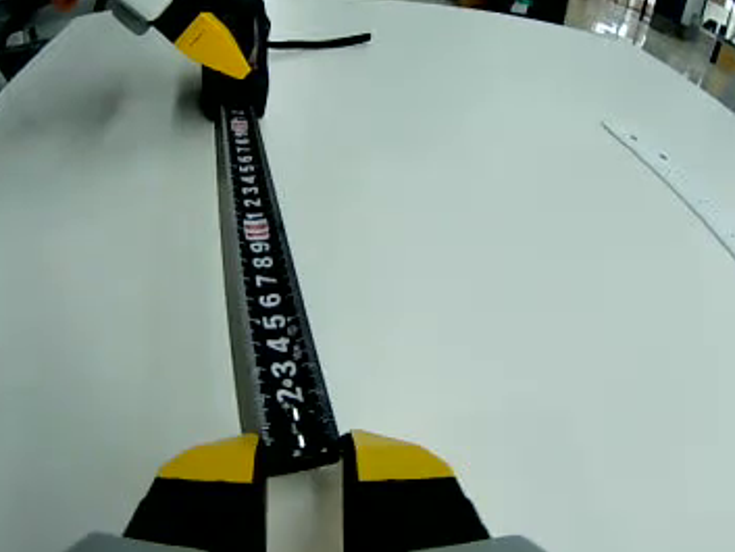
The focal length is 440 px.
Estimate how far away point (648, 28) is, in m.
3.810
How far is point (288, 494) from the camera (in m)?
0.118
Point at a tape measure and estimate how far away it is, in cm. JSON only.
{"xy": [277, 373], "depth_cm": 13.8}
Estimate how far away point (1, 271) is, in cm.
17.8
